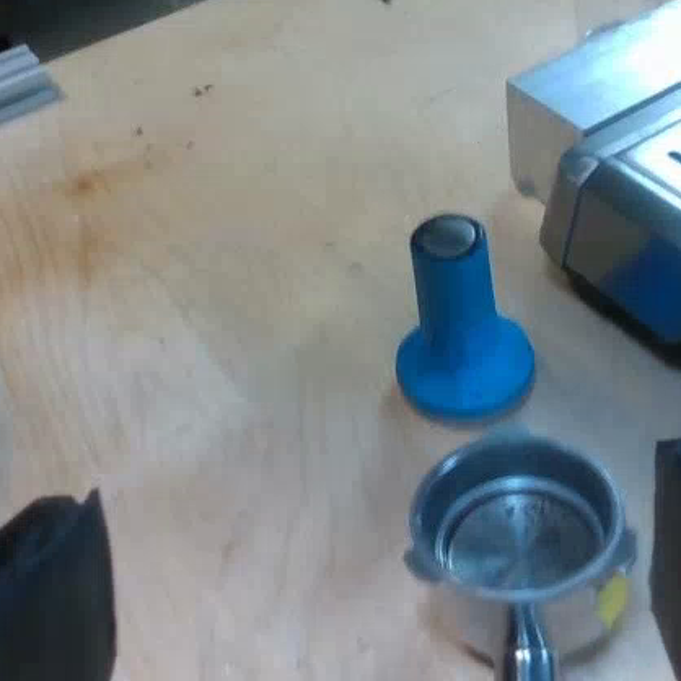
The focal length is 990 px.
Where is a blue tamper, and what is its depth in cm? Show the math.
Position in the image: (466, 362)
Endpoints: (465, 217), (465, 419)
Apparent size = 419 − 217 = 202 px
True size ≈ 7.1 cm
Distance = focal length × true size / apparent size = 990 × 7.1 / 202 = 34.8 cm
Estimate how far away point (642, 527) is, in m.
0.313
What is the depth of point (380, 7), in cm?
59.7
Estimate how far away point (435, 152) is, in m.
0.479
